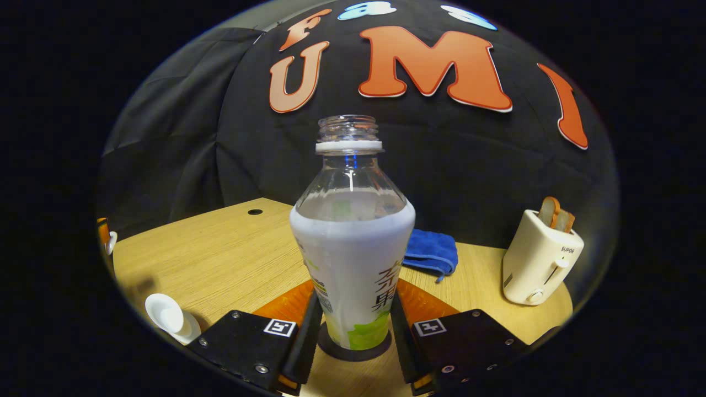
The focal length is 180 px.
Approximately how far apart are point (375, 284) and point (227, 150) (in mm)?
814

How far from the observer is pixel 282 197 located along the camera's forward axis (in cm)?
61.5

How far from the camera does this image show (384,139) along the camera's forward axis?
0.382 meters

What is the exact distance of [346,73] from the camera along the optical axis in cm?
35.8

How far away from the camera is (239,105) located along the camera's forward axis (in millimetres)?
499

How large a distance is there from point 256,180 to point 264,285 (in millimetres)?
540

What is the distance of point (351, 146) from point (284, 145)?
54.7cm

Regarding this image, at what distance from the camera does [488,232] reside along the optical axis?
1.132ft

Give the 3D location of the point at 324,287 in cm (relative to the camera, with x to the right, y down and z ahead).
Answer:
(-1.6, 5.0, 8.2)

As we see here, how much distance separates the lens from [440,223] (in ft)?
1.292

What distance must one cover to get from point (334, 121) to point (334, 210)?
49 millimetres

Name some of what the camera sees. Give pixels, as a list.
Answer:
- black coaster [353, 352]
- toaster [540, 258]
- clear water bottle [352, 237]

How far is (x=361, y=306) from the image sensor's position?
8.3 cm

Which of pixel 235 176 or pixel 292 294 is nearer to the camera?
pixel 292 294

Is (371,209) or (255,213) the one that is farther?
(255,213)

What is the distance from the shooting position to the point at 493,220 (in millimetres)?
329

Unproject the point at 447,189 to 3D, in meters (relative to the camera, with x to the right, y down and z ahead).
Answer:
(0.210, -0.035, 0.360)

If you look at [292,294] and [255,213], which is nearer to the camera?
[292,294]
